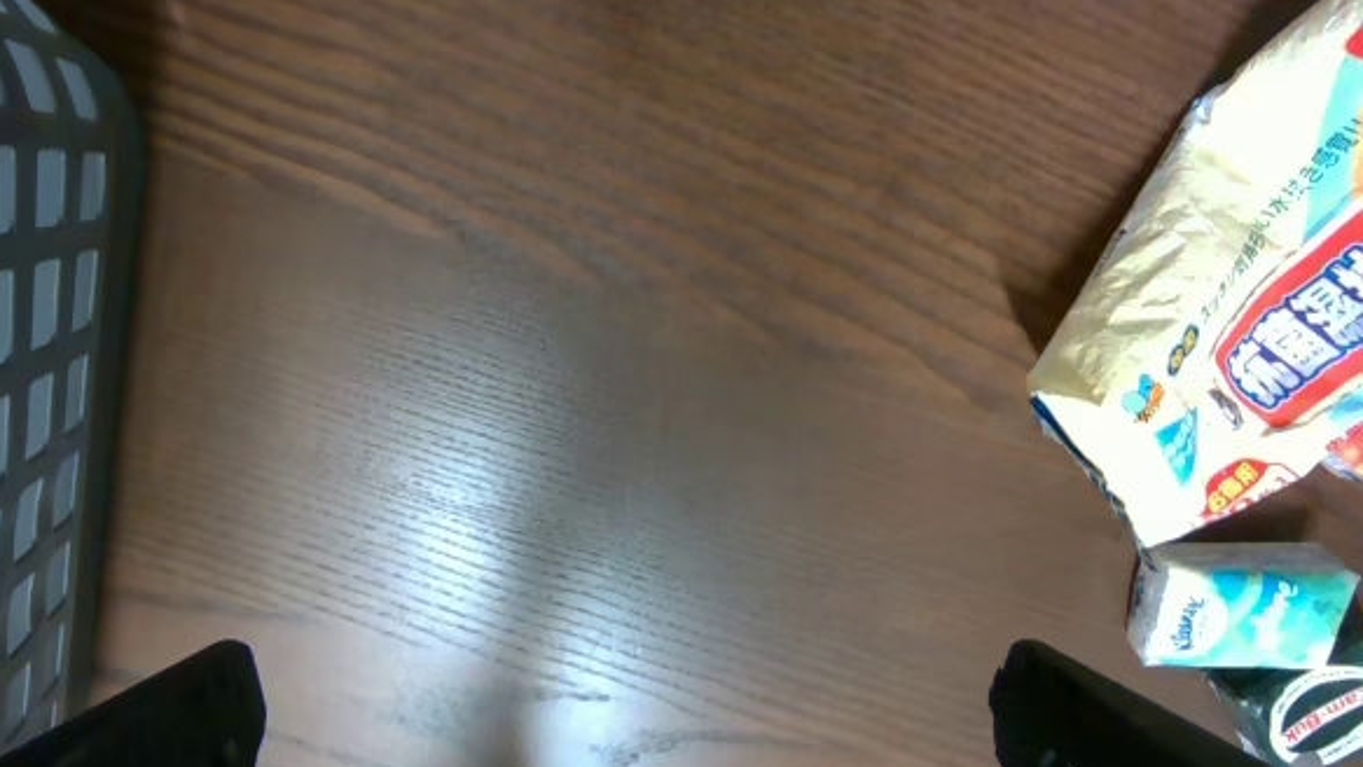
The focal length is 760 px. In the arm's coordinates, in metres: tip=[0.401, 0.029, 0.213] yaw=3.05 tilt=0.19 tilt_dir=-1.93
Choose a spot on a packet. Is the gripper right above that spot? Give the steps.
Packet: pixel (1193, 377)
Where the gripper would land: (590, 356)
Gap right in the picture ~ 0.211 m
Gap up in the picture ~ 0.003 m
Picture right, in the arm's axes = (cos(yaw), sin(yaw)) = (cos(3.05), sin(3.05)) = (-0.996, 0.091)
Picture up, in the arm's axes = (-sin(yaw), cos(yaw)) = (-0.091, -0.996)
Move = gap right * picture right + gap up * picture up = 0.211 * (-0.996, 0.091) + 0.003 * (-0.091, -0.996) = (-0.210, 0.016) m
Target = tip + move = (0.401, 0.029) + (-0.210, 0.016) = (0.191, 0.045) m
Length of the move = sqrt((-0.210)**2 + 0.016**2) = 0.211 m
Lined up (within 0.02 m)? 0.211 >= 0.02, so no
